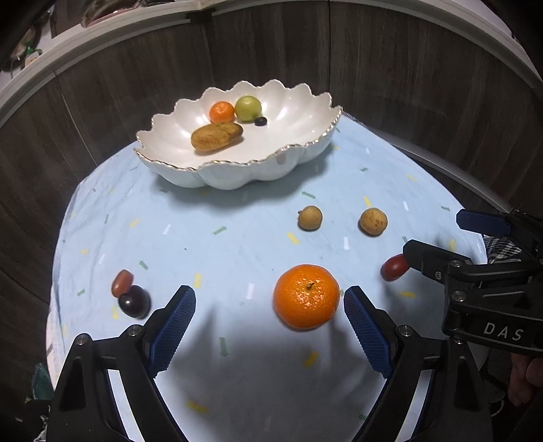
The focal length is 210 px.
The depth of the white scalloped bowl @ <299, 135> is 0.290 metres.
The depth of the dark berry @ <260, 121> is 0.318 metres.
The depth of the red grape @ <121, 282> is 0.163 metres.
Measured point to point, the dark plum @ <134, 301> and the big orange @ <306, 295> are 0.141 metres apart.
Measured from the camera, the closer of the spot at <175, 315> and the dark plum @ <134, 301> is the spot at <175, 315>.
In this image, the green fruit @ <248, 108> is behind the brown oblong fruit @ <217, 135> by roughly 0.046 metres.
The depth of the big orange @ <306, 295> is 0.127 metres.
